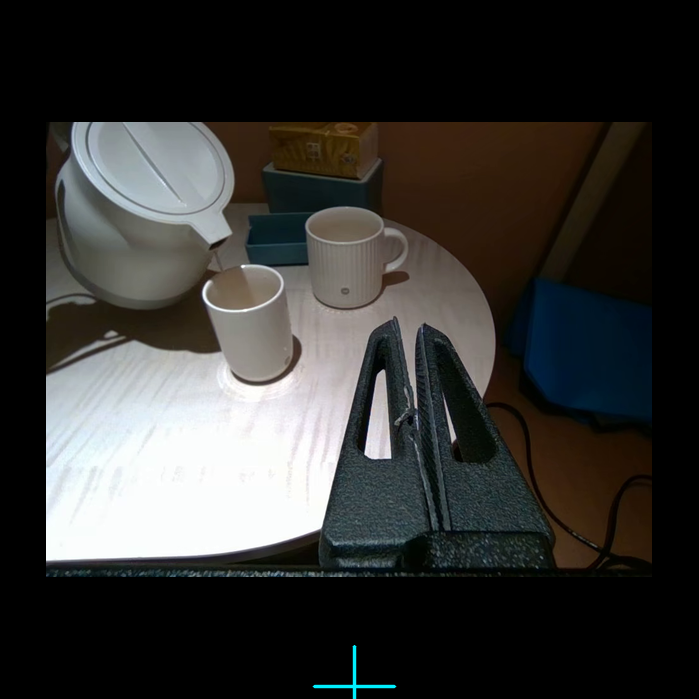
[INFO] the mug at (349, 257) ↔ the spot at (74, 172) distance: 24.4 cm
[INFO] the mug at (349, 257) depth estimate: 44.5 cm
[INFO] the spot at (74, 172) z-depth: 31.3 cm
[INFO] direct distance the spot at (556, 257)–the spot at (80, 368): 78.7 cm
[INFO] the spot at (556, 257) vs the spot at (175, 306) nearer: the spot at (175, 306)
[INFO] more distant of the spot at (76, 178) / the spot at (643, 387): the spot at (643, 387)
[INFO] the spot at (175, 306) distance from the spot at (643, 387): 73.9 cm
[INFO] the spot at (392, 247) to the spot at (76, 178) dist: 31.4 cm
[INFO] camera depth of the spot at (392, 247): 49.6 cm
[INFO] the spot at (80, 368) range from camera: 45.3 cm
